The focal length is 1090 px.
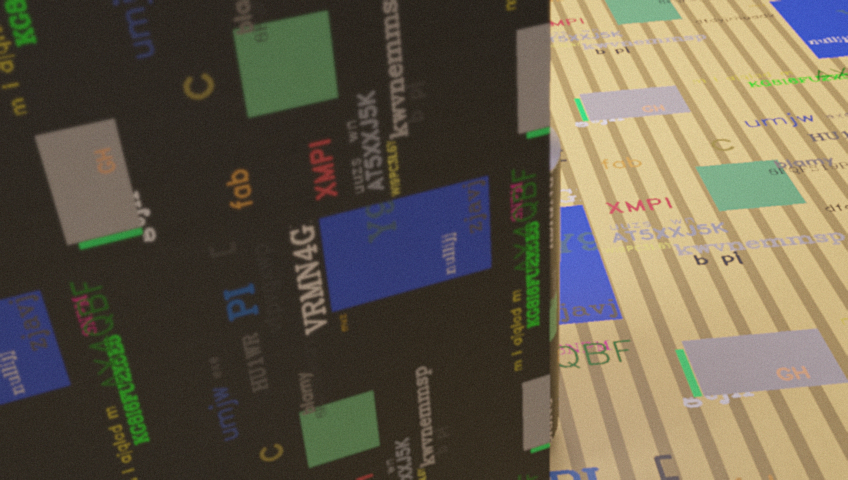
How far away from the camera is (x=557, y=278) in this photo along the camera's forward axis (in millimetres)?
358

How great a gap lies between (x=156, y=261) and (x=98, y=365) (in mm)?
27

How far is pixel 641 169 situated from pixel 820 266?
10.9 centimetres

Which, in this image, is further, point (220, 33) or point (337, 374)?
point (337, 374)

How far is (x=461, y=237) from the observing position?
245 millimetres

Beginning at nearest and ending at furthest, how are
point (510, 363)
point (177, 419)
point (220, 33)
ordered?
point (220, 33) < point (177, 419) < point (510, 363)

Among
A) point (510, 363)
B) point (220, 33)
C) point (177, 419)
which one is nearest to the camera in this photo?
point (220, 33)

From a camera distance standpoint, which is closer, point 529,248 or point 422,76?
point 422,76

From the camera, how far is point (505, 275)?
0.256m

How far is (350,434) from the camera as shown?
0.868 ft

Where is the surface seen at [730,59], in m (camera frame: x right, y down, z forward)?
(0.181, -0.107, 0.647)

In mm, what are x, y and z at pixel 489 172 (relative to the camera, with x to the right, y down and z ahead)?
(14, -15, 239)

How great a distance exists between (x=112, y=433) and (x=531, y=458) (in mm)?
112

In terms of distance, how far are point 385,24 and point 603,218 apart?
0.320 meters

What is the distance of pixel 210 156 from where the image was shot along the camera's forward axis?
8.38 inches

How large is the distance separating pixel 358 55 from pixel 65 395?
94mm

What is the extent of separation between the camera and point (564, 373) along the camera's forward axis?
0.428m

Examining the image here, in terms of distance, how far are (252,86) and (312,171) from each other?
0.023 meters

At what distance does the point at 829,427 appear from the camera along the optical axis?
396 millimetres

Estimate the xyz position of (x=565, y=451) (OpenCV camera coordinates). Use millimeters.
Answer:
(51, 76, 394)

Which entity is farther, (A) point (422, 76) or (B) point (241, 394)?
(B) point (241, 394)

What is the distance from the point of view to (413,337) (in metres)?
0.256

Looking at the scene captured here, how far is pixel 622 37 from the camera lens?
2.237 feet
